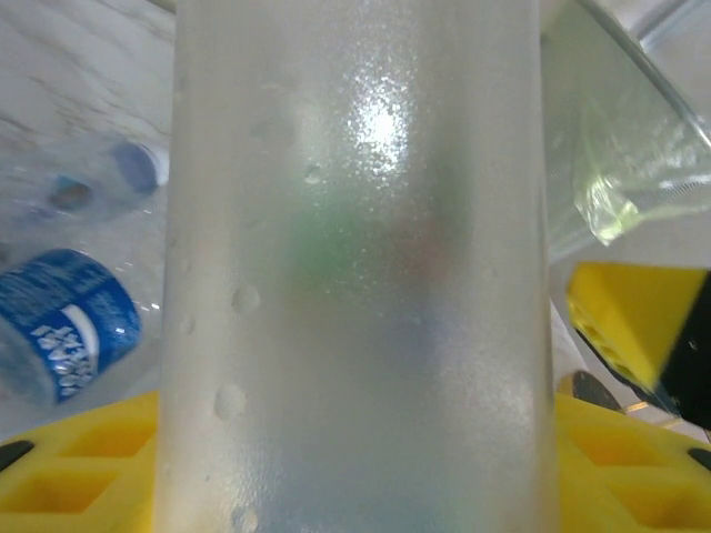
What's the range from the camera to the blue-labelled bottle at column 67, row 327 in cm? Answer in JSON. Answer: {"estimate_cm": 18.2}
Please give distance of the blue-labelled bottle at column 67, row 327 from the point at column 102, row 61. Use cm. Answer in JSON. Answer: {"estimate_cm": 28.6}
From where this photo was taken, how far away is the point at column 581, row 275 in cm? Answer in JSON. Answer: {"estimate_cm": 18.3}
